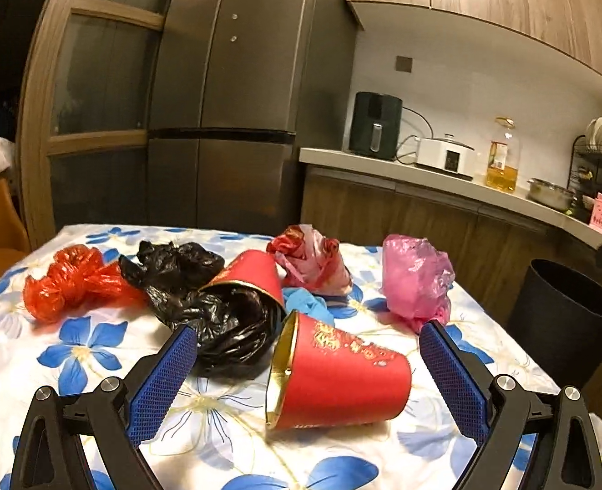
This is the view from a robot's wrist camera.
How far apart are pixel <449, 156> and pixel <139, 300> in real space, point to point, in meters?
About 1.110 meters, straight-line.
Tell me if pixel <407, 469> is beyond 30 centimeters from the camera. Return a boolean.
False
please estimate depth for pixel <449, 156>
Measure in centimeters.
95.2 centimeters from the camera.
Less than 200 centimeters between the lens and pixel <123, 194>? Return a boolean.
True
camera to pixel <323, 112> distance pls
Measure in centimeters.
The camera is 104.7 centimeters from pixel <323, 112>.
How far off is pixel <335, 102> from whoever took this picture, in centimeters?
115.3 centimeters.
